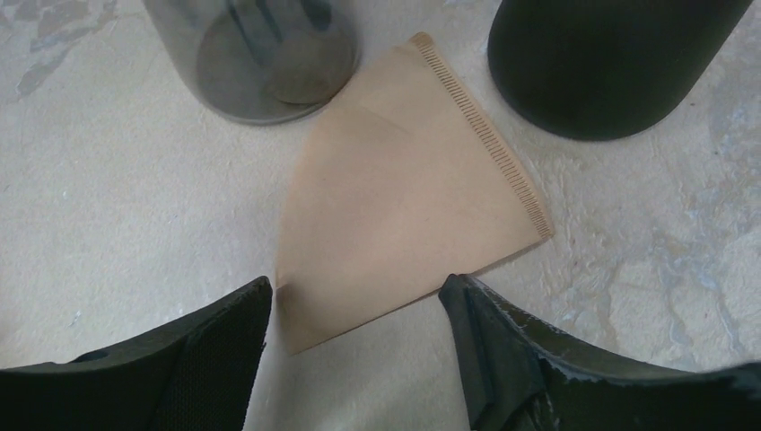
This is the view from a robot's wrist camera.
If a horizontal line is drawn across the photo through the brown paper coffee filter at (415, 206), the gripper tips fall below it.
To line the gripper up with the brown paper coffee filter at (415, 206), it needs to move 21mm right.
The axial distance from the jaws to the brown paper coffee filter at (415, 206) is 34mm.
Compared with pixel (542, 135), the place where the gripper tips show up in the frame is lower.
